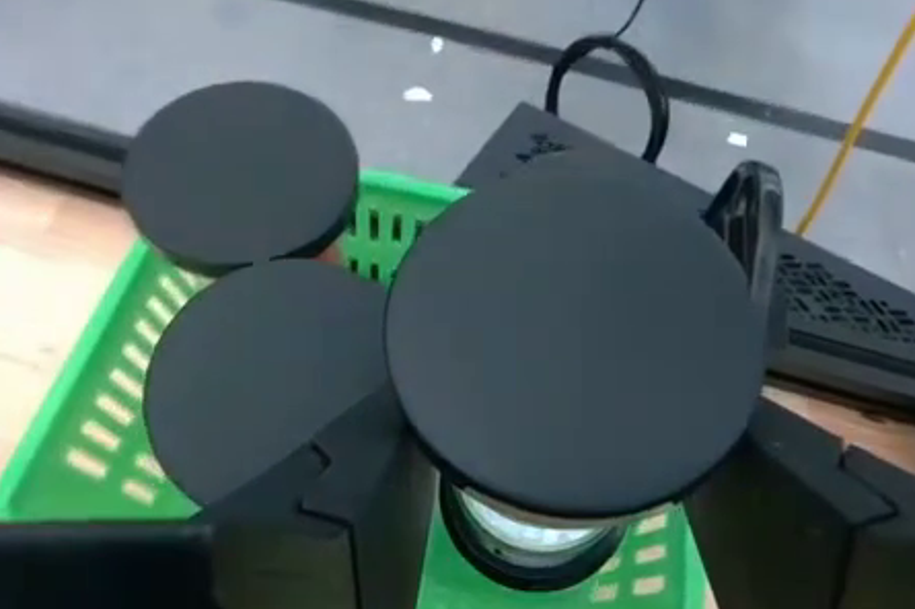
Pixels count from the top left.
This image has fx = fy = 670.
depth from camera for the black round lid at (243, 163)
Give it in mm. 134
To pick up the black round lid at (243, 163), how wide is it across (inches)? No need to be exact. 2
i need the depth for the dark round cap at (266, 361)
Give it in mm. 116
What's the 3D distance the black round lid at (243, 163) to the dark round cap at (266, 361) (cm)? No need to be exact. 4
